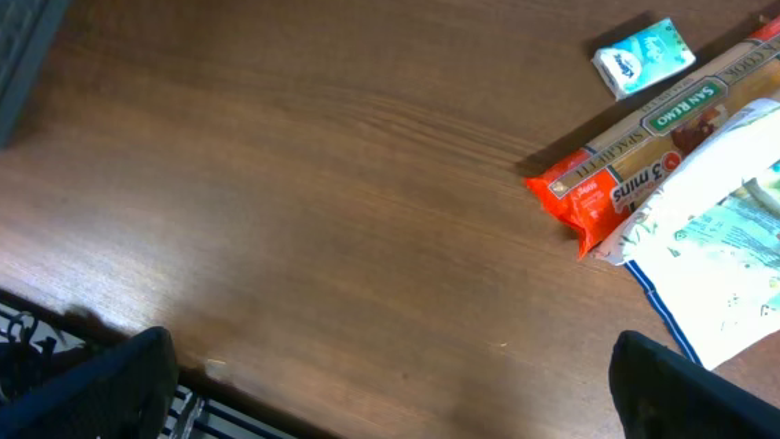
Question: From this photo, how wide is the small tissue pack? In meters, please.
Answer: 0.053 meters

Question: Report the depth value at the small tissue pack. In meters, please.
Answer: 0.426 meters

